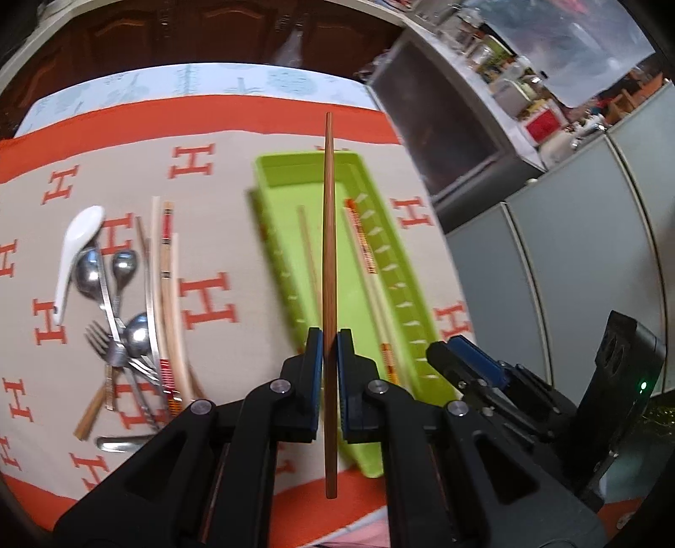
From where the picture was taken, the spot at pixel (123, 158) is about 201 mm away.
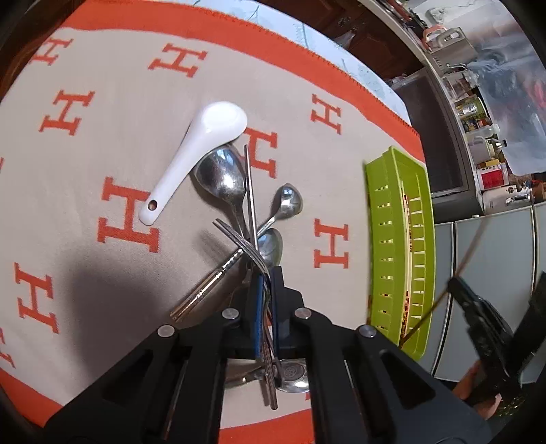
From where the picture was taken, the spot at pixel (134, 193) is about 123 mm away.
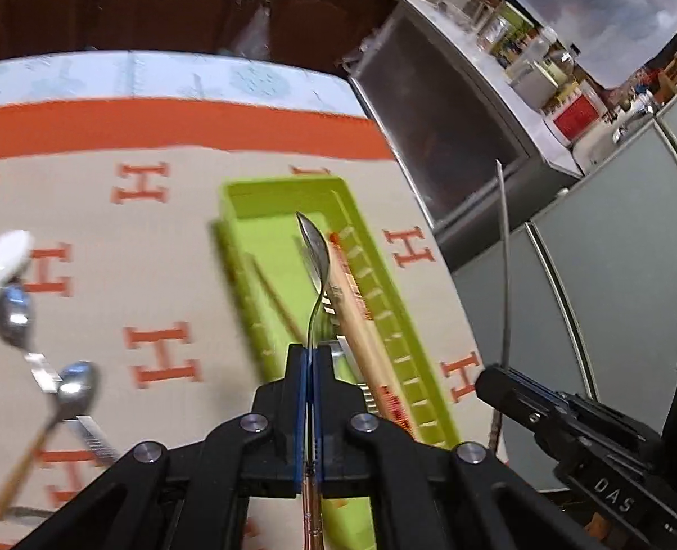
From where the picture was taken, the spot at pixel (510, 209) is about 641 mm away.
